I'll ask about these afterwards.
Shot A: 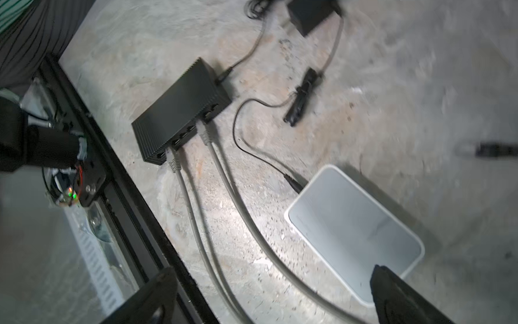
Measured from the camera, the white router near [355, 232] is 176 mm away.
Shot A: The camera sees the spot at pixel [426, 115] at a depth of 177 mm.
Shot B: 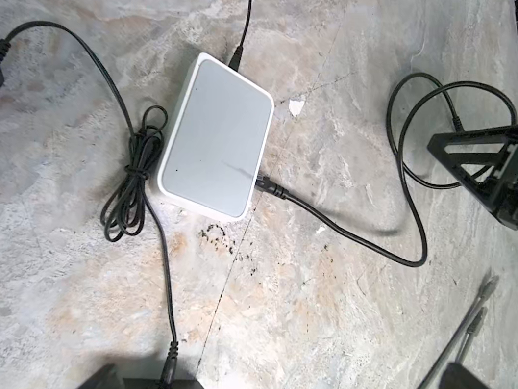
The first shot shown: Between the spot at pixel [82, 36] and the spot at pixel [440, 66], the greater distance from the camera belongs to the spot at pixel [82, 36].
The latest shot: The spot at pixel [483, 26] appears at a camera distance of 542 mm.
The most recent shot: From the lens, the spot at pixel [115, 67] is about 235 mm away.
